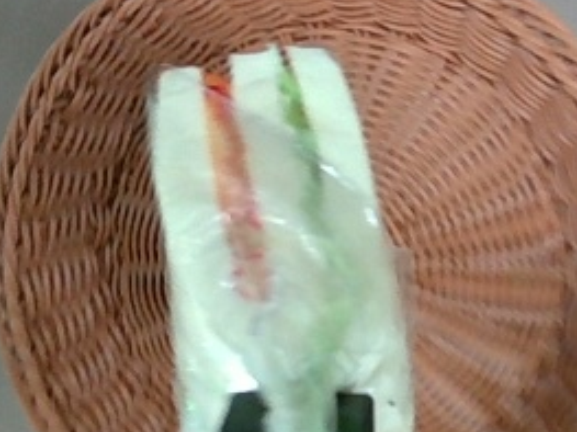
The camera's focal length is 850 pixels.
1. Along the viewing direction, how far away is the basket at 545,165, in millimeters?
364
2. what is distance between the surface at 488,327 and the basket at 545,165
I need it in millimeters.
78
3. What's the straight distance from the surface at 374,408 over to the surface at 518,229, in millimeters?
231
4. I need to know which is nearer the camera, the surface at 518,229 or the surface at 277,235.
surface at 277,235
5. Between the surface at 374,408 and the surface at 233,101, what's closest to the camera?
surface at 374,408
